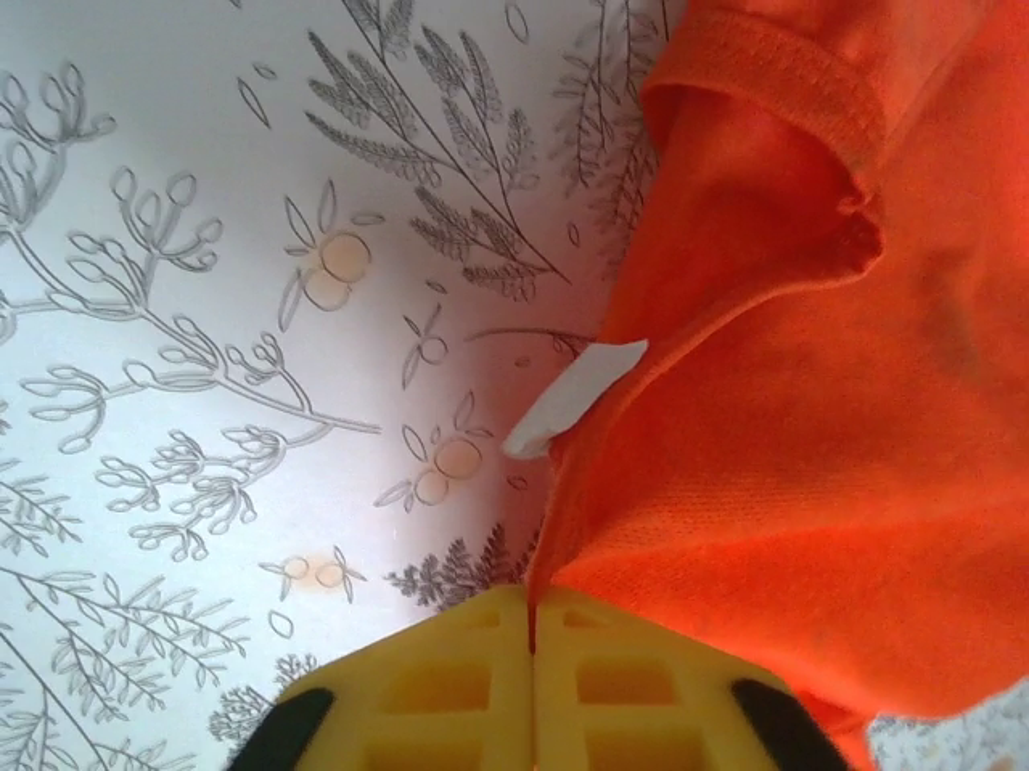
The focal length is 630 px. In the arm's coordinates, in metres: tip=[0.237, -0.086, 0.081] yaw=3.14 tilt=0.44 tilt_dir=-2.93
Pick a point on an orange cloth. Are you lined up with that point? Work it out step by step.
Orange cloth: at (795, 490)
Spot straight below the gripper: (410, 437)
Offset right in the image ≈ 0.089 m
Offset up in the image ≈ -0.017 m
Image right, in the arm's axes = (cos(yaw), sin(yaw)) = (cos(3.14), sin(3.14)) = (-1.000, 0.002)
Image up, in the arm's axes = (-sin(yaw), cos(yaw)) = (-0.002, -1.000)
Move = offset right × image right + offset up × image up = 0.089 × (-1.000, 0.002) + (-0.017) × (-0.002, -1.000) = (-0.089, 0.017) m
Goal = tip + move = (0.237, -0.086) + (-0.089, 0.017) = (0.148, -0.069) m
Length of the move = √((-0.089)² + 0.017²) = 0.091 m
Lined up (within 0.02 m)? 0.091 ≥ 0.02, so no
